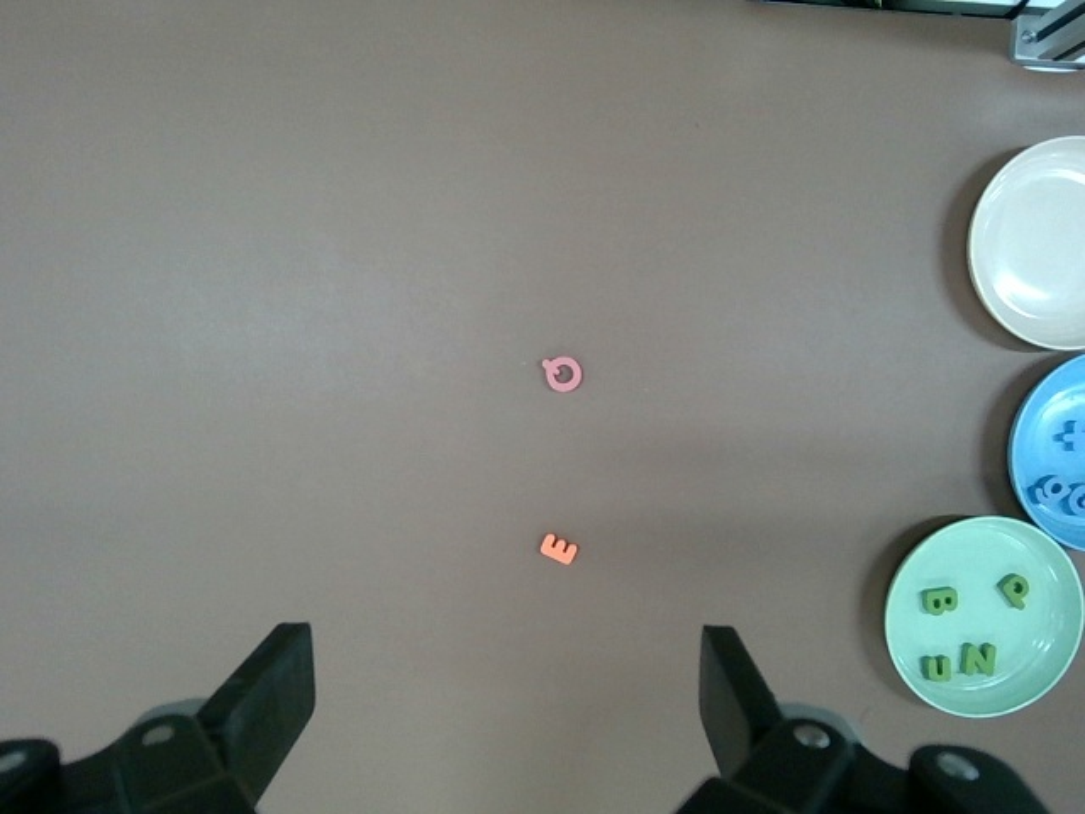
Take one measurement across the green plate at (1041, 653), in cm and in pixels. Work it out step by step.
Physical span ≈ 19.9 cm
Edges: (984, 516), (984, 718)
Span in pixels = 718 - 516 = 202 px
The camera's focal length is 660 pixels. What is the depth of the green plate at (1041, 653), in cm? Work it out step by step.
Distance = focal length · physical span / span in pixels = 660 · 19.9 / 202 = 65.0 cm
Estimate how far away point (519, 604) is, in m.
0.636
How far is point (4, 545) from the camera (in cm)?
61.0
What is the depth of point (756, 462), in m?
0.638
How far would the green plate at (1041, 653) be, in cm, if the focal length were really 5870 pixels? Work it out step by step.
Distance = focal length · physical span / span in pixels = 5870 · 19.9 / 202 = 578.3 cm
